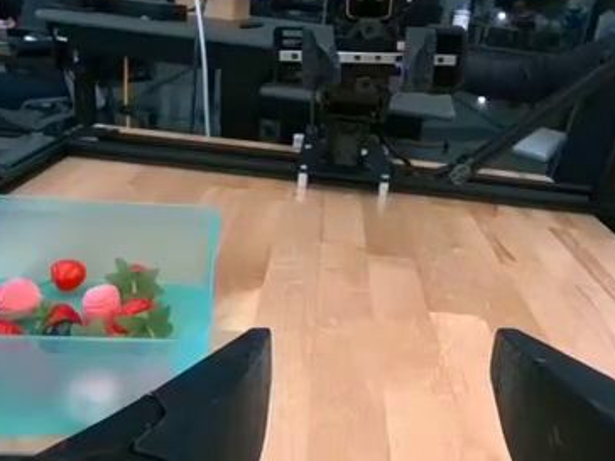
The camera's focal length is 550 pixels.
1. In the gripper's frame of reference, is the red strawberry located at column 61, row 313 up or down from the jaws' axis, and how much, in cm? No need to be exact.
In the gripper's frame, the vertical correction needed to align with the red strawberry located at column 61, row 313 is 11 centimeters down.
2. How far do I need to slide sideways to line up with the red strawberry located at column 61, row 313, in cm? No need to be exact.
It comes to 19 centimeters left.
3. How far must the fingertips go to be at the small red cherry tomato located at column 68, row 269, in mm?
It measures 391 millimeters.
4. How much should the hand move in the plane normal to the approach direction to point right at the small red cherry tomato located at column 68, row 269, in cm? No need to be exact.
It's 22 centimeters left and 10 centimeters down in the gripper's frame.
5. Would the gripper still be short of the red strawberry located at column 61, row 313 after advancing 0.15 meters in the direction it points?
yes
